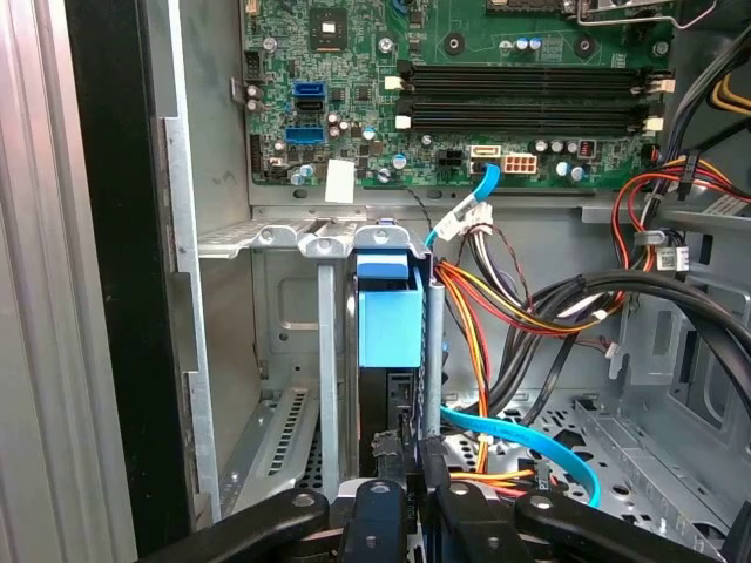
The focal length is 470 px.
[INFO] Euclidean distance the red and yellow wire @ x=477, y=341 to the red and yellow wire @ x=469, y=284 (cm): 3
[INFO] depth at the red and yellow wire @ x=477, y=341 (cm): 25
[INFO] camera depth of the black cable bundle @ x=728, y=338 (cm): 20
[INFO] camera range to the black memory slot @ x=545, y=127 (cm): 27
